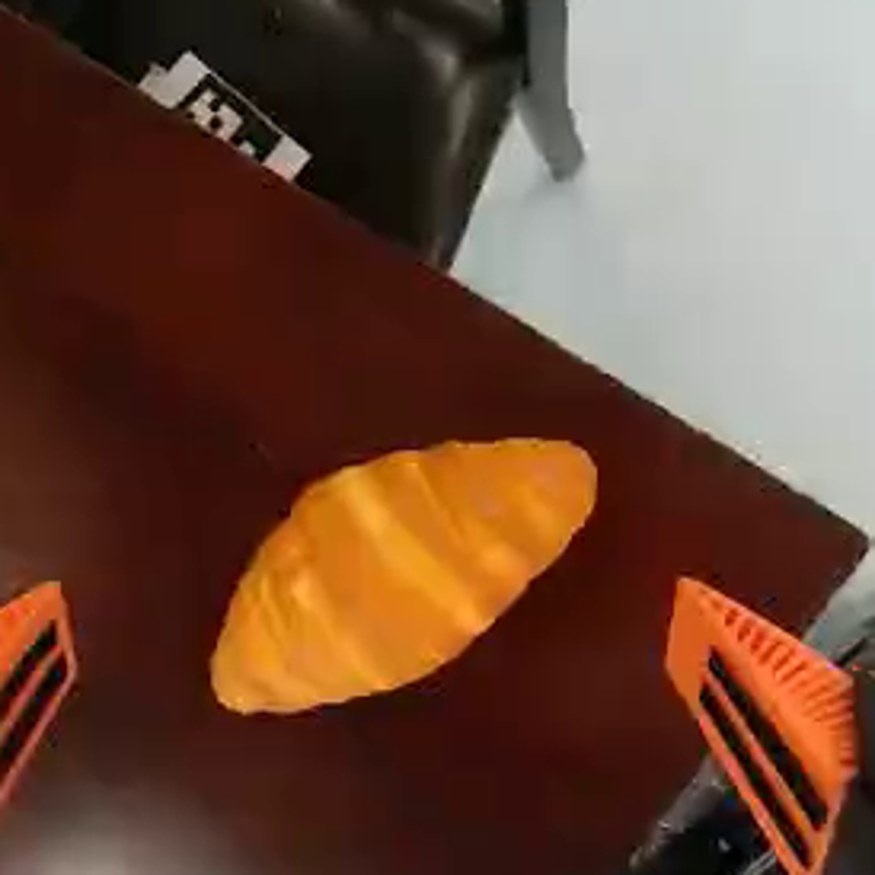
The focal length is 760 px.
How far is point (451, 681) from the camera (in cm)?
25.8
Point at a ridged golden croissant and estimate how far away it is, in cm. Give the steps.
Position in the image: (400, 557)
Opposite edges: (224, 627), (591, 505)
Size in pixels = sqrt((591 - 224)^2 + (627 - 505)^2) = 387 px
Actual size ≈ 12.0 cm
Depth = focal length * actual size / size in pixels = 760 * 12.0 / 387 = 23.6 cm
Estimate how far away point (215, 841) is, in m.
0.285
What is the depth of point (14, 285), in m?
0.298
